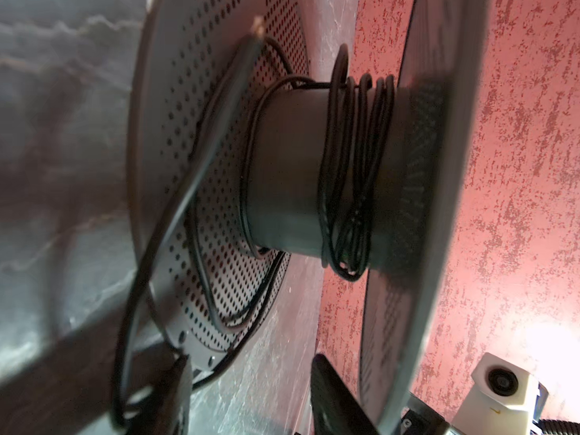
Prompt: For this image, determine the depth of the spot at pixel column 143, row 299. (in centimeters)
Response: I'd say 7.1 cm.

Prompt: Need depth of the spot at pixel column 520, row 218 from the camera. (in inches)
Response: About 19.9 in.

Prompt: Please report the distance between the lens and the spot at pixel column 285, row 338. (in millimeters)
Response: The spot at pixel column 285, row 338 sits about 271 mm away.

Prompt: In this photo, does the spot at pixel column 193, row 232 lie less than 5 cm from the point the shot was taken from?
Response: no

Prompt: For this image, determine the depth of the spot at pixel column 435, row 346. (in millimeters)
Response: Its depth is about 578 mm.

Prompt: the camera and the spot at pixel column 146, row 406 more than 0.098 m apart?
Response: no

